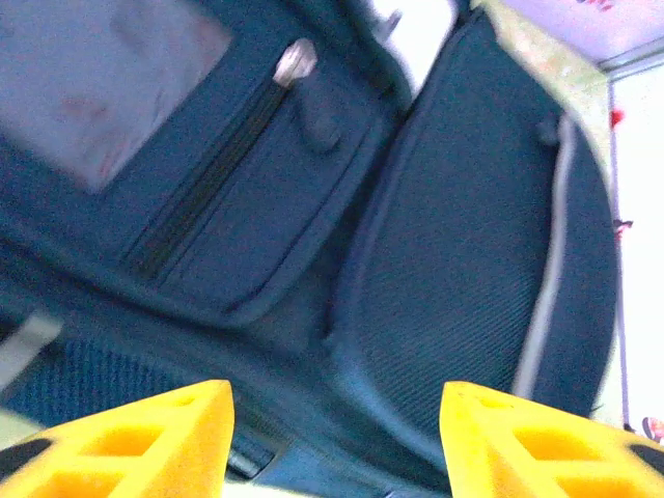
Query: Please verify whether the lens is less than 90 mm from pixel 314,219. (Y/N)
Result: N
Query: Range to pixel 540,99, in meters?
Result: 0.257 m
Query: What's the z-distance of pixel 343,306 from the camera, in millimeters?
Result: 156 mm
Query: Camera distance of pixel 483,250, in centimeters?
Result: 19.9 cm
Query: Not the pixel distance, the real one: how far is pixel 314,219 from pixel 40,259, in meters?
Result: 0.092 m
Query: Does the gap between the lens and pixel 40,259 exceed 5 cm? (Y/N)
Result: Y
